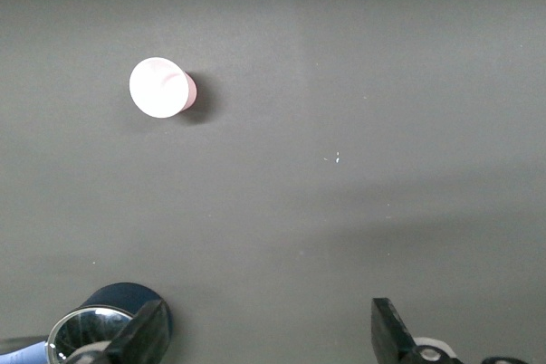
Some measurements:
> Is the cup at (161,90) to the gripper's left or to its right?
left
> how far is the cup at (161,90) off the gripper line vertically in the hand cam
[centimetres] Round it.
up: 17 centimeters
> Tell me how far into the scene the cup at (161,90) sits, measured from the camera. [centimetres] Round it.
about 46 centimeters
